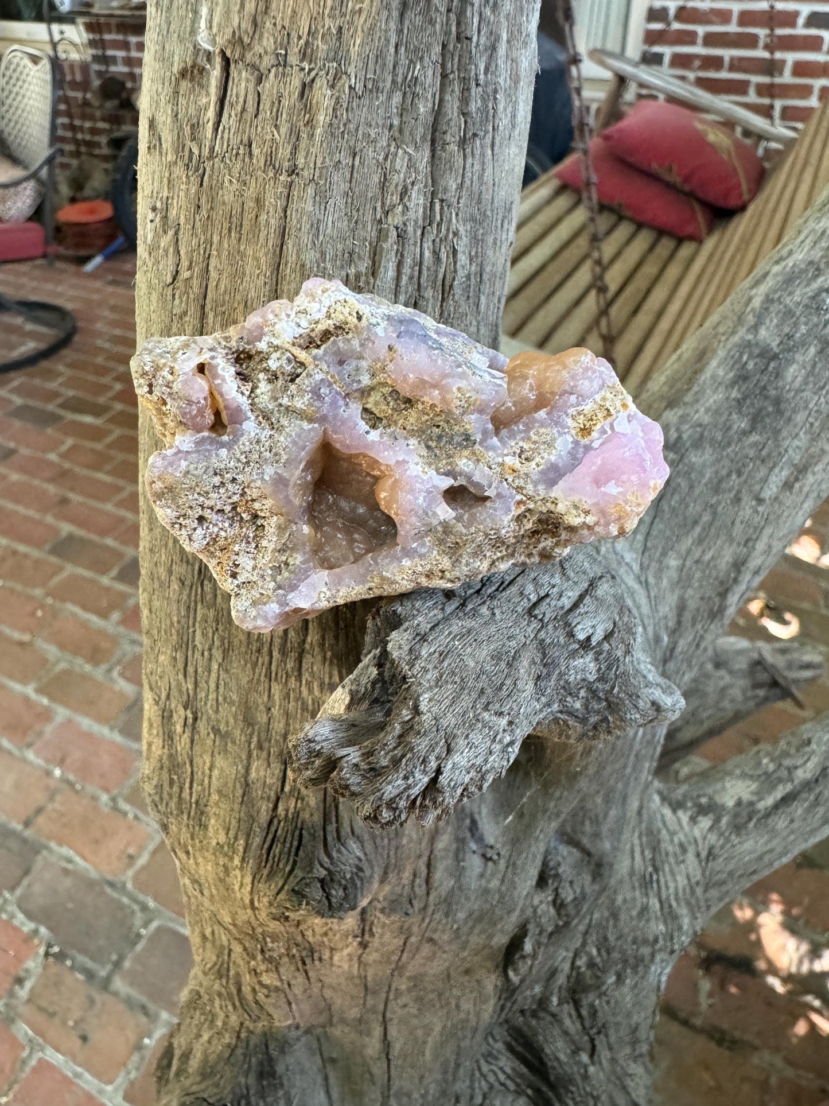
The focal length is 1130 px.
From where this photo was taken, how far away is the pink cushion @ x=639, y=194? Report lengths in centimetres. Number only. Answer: 265.7
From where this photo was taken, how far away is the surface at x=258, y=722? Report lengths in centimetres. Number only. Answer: 136.3
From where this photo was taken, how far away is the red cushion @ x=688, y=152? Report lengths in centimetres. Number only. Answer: 264.1
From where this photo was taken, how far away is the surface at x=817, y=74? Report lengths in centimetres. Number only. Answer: 308.7
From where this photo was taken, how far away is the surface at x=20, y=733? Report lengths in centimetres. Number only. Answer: 225.5
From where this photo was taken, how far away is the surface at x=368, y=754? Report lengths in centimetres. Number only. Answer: 116.4
